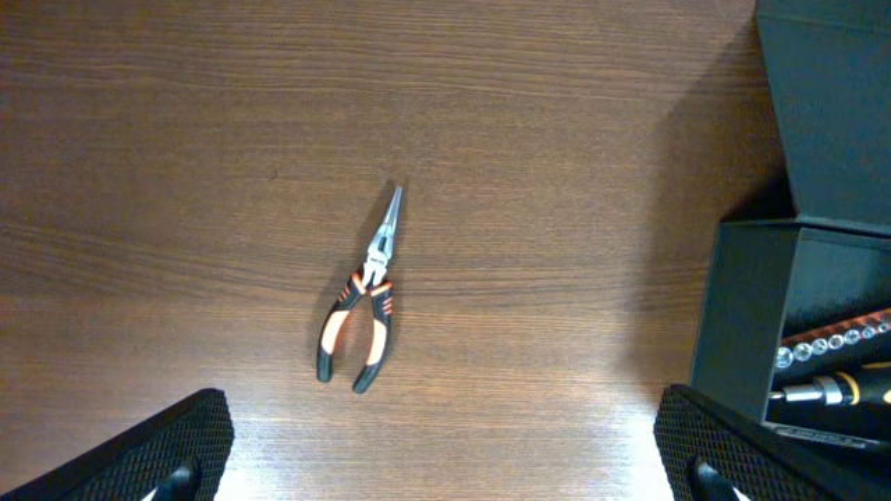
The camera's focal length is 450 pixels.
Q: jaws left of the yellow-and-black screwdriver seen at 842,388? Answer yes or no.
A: yes
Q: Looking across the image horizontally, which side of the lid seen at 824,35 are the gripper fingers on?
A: left
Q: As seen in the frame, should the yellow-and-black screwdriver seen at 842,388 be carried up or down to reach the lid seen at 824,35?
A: up
